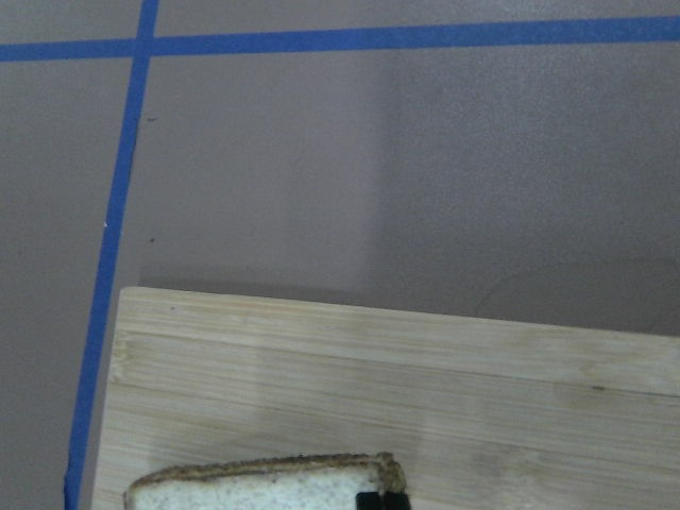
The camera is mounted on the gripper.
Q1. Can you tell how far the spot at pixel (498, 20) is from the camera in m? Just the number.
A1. 0.208

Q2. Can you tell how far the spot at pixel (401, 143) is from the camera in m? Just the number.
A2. 0.213

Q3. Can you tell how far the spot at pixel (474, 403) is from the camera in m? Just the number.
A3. 0.175

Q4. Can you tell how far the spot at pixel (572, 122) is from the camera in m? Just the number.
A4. 0.196

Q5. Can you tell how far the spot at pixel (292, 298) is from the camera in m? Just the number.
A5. 0.216

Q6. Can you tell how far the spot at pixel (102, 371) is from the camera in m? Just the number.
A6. 0.237

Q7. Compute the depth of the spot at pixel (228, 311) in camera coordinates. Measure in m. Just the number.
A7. 0.205

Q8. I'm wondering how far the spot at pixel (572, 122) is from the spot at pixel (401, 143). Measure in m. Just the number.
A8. 0.068

